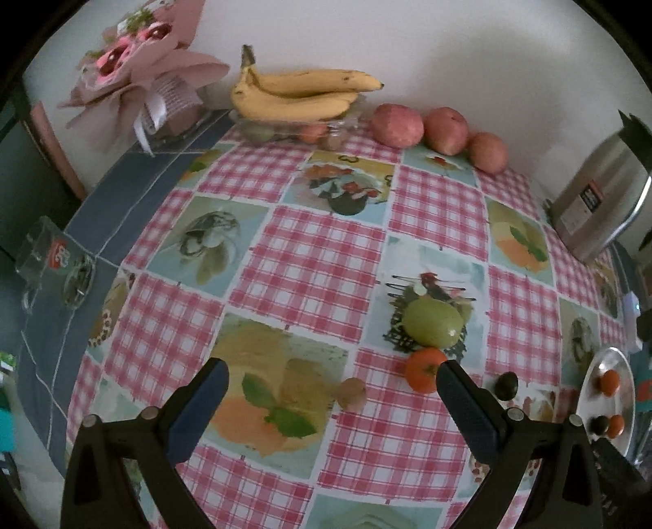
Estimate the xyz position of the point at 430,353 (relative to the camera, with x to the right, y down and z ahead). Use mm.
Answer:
(76, 50, 173)

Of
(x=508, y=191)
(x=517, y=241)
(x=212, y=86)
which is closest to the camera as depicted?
(x=517, y=241)

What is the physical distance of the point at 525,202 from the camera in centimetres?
29.6

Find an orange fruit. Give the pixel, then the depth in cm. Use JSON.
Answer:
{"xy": [424, 368], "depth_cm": 16.7}

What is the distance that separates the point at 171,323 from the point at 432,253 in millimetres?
271

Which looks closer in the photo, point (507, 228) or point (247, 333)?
point (247, 333)

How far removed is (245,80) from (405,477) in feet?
1.65

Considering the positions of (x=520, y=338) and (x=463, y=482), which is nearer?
(x=463, y=482)

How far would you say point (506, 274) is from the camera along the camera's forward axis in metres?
0.24

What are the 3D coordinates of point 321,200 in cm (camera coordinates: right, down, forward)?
(-1.0, -9.7, 26.9)

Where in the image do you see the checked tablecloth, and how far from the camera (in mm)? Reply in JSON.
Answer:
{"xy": [310, 264], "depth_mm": 235}

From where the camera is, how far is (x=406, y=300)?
0.729 ft

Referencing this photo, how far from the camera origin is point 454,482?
0.15 metres

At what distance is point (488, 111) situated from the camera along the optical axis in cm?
27.4

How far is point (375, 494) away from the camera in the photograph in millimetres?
147

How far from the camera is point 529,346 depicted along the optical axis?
0.655 feet

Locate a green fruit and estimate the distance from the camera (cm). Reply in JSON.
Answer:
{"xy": [434, 321], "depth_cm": 17.9}

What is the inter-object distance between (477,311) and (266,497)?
0.26 metres

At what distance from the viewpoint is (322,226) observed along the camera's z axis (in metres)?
0.26

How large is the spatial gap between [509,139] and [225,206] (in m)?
0.47

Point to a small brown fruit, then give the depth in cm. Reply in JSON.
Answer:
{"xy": [352, 392], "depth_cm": 16.9}
